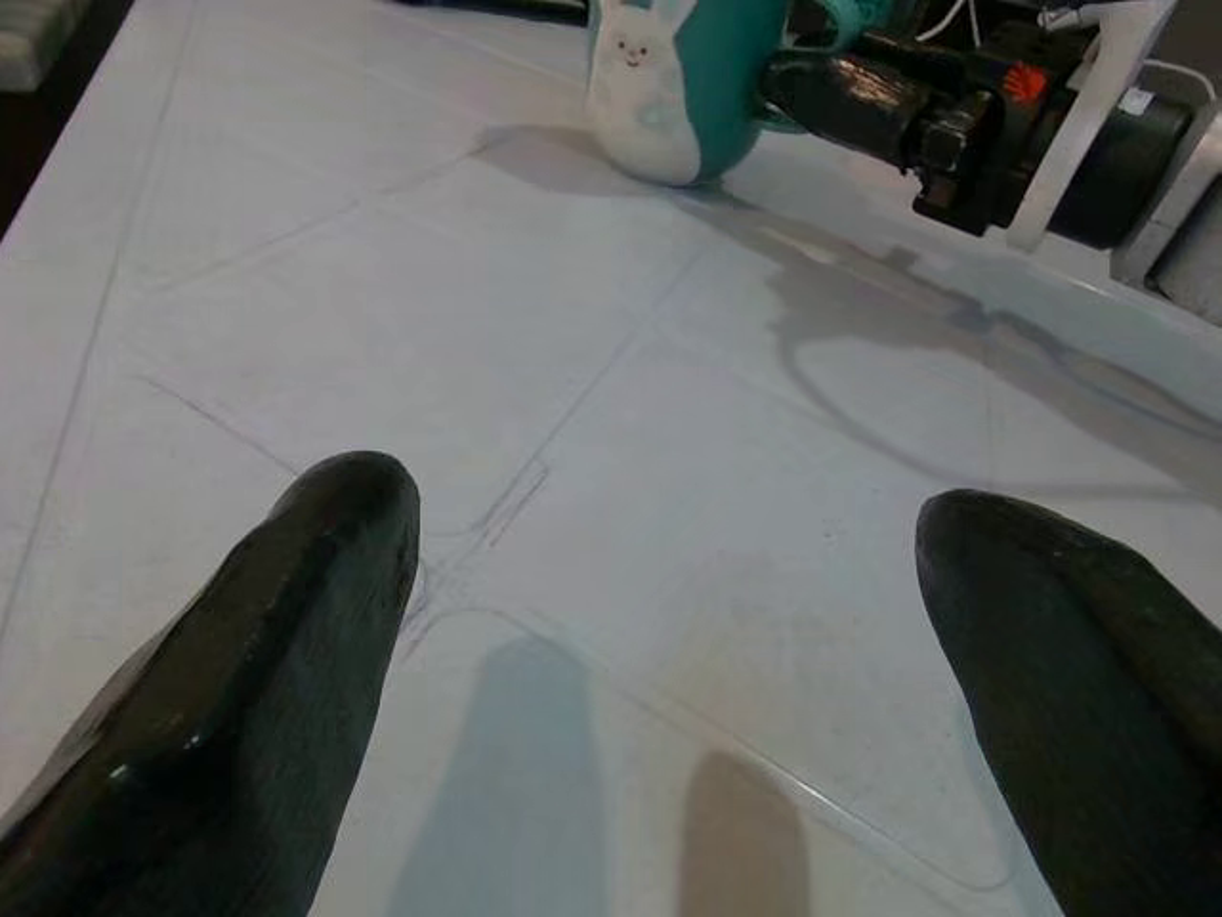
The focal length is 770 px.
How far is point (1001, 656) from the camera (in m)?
0.081
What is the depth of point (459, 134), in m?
0.315
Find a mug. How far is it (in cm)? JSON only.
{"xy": [669, 96], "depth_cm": 27.5}
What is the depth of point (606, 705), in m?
0.127
